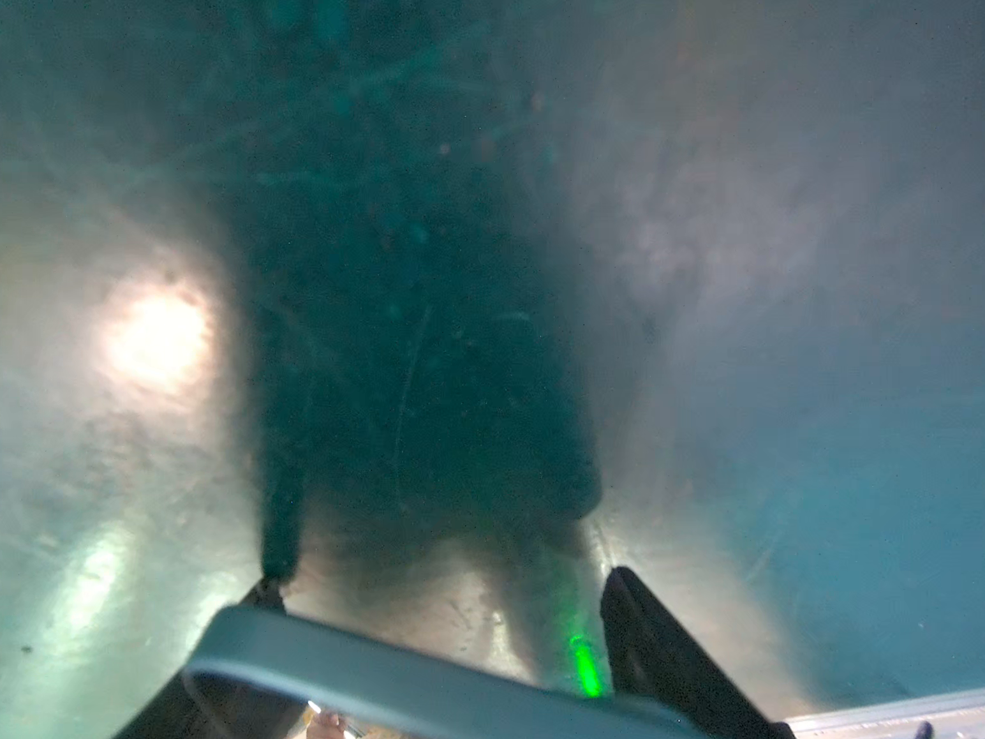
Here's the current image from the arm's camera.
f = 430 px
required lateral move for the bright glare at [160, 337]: left
